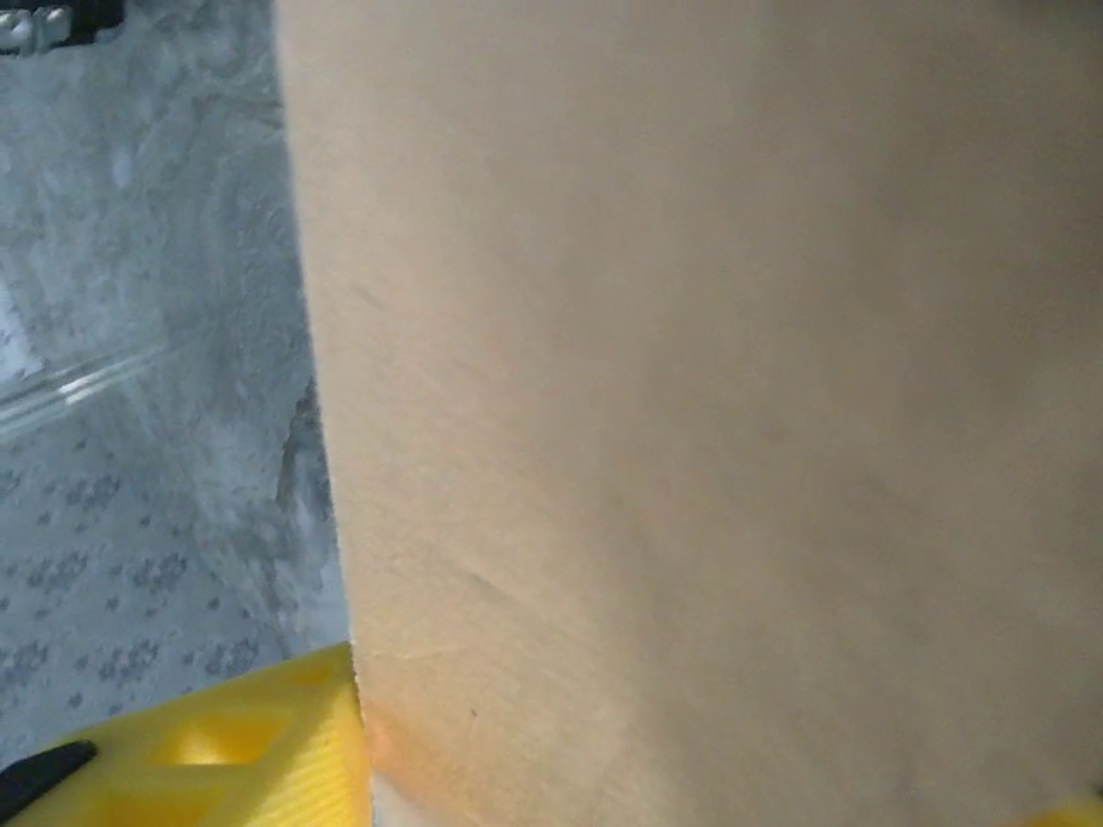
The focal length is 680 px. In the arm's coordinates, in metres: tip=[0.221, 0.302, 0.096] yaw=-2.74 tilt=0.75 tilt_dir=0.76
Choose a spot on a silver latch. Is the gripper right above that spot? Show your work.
Silver latch: at (28, 33)
Spot straight below the gripper: (808, 395)
Offset right in the picture: about -0.242 m
Offset up in the picture: about 0.051 m
Picture right, in the arm's axes = (cos(yaw), sin(yaw)) = (cos(-2.74), sin(-2.74)) = (-0.920, -0.391)
Picture up, in the arm's axes = (-sin(yaw), cos(yaw)) = (0.391, -0.920)
Move = offset right * picture right + offset up * picture up = -0.242 * (-0.920, -0.391) + 0.051 * (0.391, -0.920) = (0.243, 0.048) m
New position = tip + move = (0.221, 0.302) + (0.243, 0.048) = (0.464, 0.350) m
Length of the move = sqrt(0.243^2 + 0.048^2) = 0.248 m
Lined up (within 0.02 m)? 0.248 >= 0.02, so no
